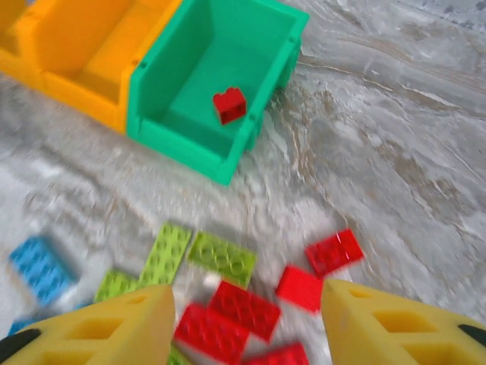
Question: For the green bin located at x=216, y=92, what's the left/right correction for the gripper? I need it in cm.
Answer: left by 3.2

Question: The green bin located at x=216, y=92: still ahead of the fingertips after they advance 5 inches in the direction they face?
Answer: Yes.

